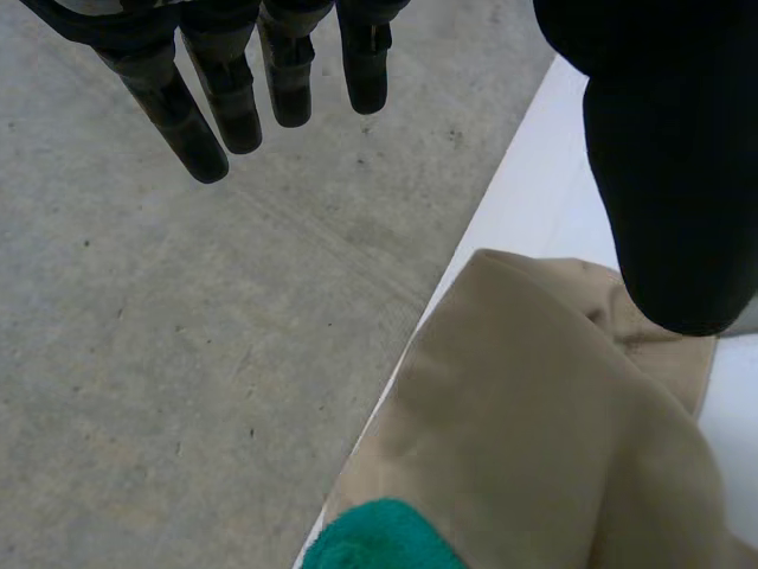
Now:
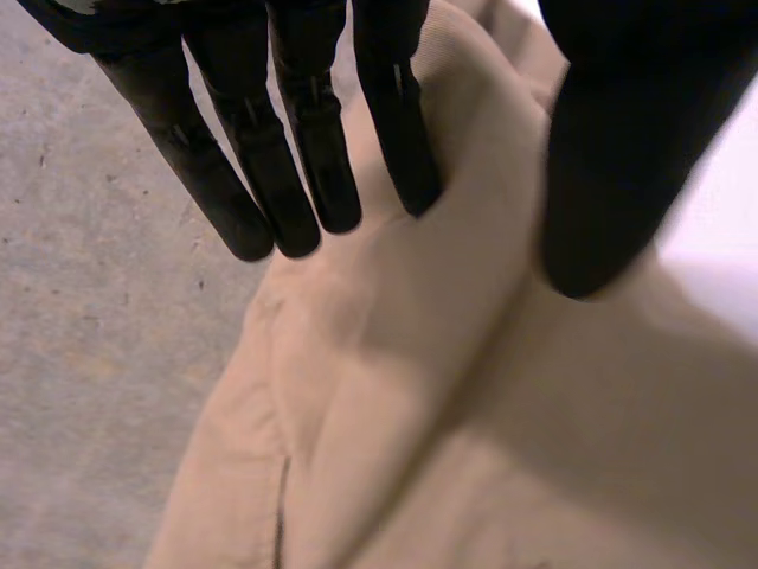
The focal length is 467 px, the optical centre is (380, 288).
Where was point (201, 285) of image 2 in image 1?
[252, 433]
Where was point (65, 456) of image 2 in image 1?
out of view
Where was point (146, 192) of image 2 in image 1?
[209, 341]
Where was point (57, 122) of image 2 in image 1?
[138, 278]
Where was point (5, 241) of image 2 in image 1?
[75, 389]
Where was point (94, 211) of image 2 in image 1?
[159, 360]
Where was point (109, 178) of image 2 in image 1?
[178, 328]
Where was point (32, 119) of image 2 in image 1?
[117, 275]
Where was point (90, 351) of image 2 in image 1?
[136, 502]
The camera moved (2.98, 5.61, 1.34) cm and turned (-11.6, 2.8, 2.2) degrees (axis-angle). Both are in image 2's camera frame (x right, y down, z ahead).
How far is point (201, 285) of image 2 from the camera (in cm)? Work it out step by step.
Match in image 1: (252, 433)
Lens distortion: small
Without the rotation = (252, 433) rotated by (11.6, -2.8, -2.2) degrees = (237, 341)
Disparity in y = 341 − 285 = 56 px
Pixels from centre = 341 − 288 = 53 px
Depth = (focal length × move down − pixels from centre × move ahead) / disparity = (467 × 5.61 − 53 × 1.34) / 56 = (2619.87 − 71.02) / 56 = 2548.85 / 56 = 45.5 cm
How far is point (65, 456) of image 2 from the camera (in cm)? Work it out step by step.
Match in image 1: out of view, so can't triangulate
Depth ≈ 40.4 cm
